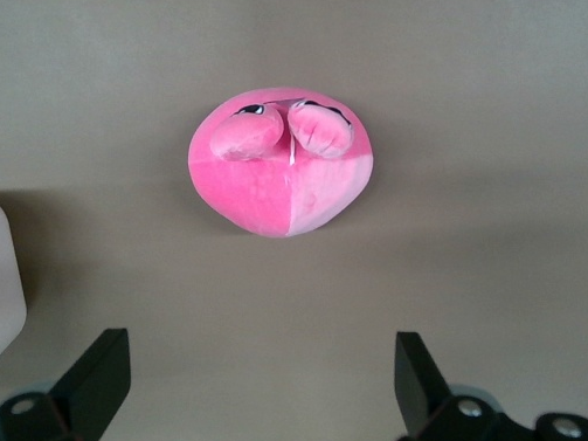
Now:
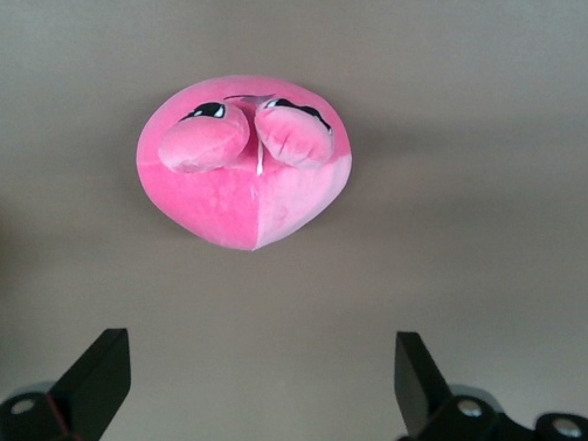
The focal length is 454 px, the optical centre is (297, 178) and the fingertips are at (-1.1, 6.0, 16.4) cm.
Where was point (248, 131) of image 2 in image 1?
[282, 126]
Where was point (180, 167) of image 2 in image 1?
[228, 154]
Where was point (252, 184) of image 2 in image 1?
[285, 173]
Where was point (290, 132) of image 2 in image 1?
[316, 124]
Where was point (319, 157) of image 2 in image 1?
[341, 145]
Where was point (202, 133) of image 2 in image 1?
[246, 125]
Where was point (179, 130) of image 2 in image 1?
[227, 124]
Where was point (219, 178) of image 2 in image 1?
[258, 168]
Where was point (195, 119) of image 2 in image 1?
[240, 115]
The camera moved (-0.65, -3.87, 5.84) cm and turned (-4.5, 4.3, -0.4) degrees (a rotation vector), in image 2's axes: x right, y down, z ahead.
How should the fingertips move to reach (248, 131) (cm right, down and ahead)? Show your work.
Match in image 1: (282, 126)
Lens distortion: small
Corrected for the turn = (282, 126) rotated by (4.5, -4.3, 0.4) degrees = (248, 89)
Parallax in y = 89 - 131 = -42 px
Pixels from centre = 89 - 178 = -89 px
Depth = (focal length * move down - pixels from centre * move ahead) / parallax = (454 * (-3.87) - (-89) * 5.84) / (-42) = (-1756.98 - (-519.76)) / (-42) = -1237.22 / (-42) = 29.5 cm
Right of the camera = (x - centre x) * depth / focal length = (248 - 297) * 29.5 / 454 = -3.2 cm
Down from the camera = (y - centre y) * depth / focal length = (131 - 178) * 29.5 / 454 = -3.1 cm
Offset = (right, down, depth) - fingertips = (-3.2, -3.1, 29.5) - (-1.1, 6.0, 16.4) = (-2.1, -9.1, 13.1) cm
Would closing now pinch that exact spot? no
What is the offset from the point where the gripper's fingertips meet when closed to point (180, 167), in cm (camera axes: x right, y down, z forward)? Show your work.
Match in image 1: (228, 154)
Lens distortion: small
Corrected for the turn = (228, 154) rotated by (4.5, -4.3, 0.4) degrees = (192, 117)
Parallax in y = 117 - 167 = -50 px
Pixels from centre = 117 - 178 = -61 px
Depth = (focal length * move down - pixels from centre * move ahead) / parallax = (454 * (-3.87) - (-61) * 5.84) / (-50) = (-1756.98 - (-356.24)) / (-50) = -1400.74 / (-50) = 28.0 cm
Right of the camera = (x - centre x) * depth / focal length = (180 - 297) * 28.0 / 454 = -7.2 cm
Down from the camera = (y - centre y) * depth / focal length = (167 - 178) * 28.0 / 454 = -0.7 cm
Offset = (right, down, depth) - fingertips = (-7.2, -0.7, 28.0) - (-1.1, 6.0, 16.4) = (-6.1, -6.7, 11.6) cm
Would closing now pinch that exact spot? no
